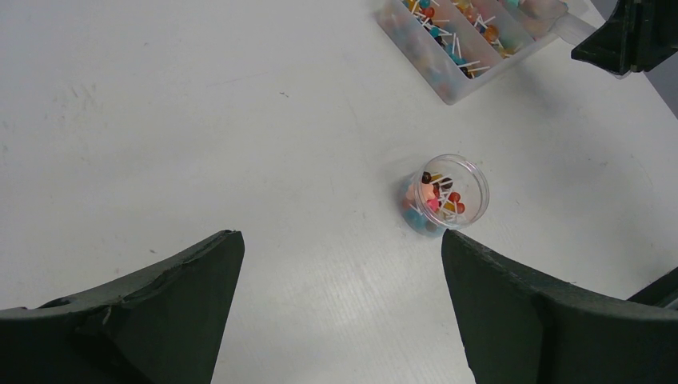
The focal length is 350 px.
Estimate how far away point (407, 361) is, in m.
0.366
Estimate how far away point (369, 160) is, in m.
0.434
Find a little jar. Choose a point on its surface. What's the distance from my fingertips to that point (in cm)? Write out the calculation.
Where the fingertips would meet: pixel (340, 238), depth ≈ 14.9 cm
Little jar: pixel (444, 196), depth ≈ 40.1 cm
Forward = object depth − fingertip depth = 40.1 − 14.9 = 25.2 cm
Right of the fingertips ≈ 11.7 cm
Down from the fingertips ≈ -1.7 cm
Distance = √(forward² + right² + down²) = √(25.2² + 11.7² + (-1.7)²) = 27.8 cm
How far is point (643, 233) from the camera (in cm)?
48.3
